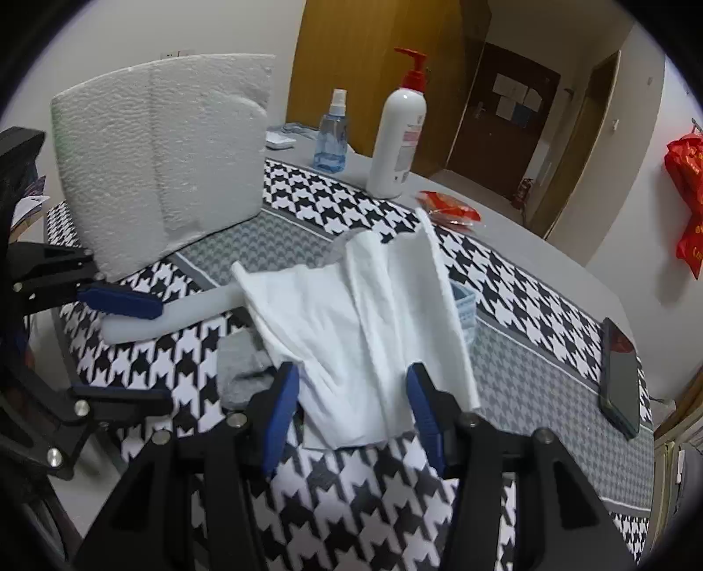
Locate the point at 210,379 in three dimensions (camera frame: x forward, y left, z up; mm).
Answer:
(131, 79, -45)

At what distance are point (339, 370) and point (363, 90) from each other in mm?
1460

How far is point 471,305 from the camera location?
0.147 metres

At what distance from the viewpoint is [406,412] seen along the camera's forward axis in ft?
0.403

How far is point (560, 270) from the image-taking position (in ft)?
1.018

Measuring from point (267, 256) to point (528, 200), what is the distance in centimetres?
350.7

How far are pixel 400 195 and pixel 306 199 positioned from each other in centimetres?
13.6

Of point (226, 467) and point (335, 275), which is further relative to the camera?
point (335, 275)

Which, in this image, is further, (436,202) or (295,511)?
(436,202)

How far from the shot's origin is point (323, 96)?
3.935 ft

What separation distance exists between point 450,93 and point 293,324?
288.6 centimetres

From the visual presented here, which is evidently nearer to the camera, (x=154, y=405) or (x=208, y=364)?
(x=154, y=405)

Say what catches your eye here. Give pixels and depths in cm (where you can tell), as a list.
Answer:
- blue spray bottle (331, 135): 33.1 cm
- cloth (352, 316): 13.9 cm
- dark phone (619, 377)

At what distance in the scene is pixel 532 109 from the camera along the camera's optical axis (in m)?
2.145

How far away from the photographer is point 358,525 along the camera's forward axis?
0.305 feet

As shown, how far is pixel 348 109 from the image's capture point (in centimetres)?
118.6

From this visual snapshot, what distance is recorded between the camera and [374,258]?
0.481ft

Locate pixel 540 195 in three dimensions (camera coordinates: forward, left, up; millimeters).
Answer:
(2137, -1947, 1068)
